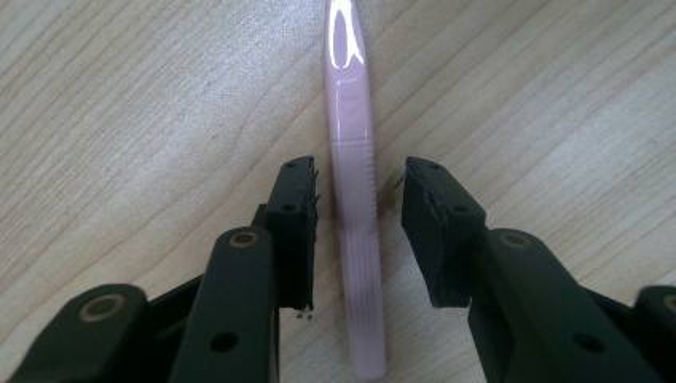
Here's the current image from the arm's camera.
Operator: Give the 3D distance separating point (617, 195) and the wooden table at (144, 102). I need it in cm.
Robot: 15.8
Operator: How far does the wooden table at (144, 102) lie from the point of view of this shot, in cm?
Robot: 10.4
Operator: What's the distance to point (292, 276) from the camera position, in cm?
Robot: 7.8
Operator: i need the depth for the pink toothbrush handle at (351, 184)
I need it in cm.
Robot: 10.7
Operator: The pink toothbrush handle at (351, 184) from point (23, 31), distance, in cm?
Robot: 10.3
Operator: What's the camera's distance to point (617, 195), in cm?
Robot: 11.8
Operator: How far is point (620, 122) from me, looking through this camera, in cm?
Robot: 11.2
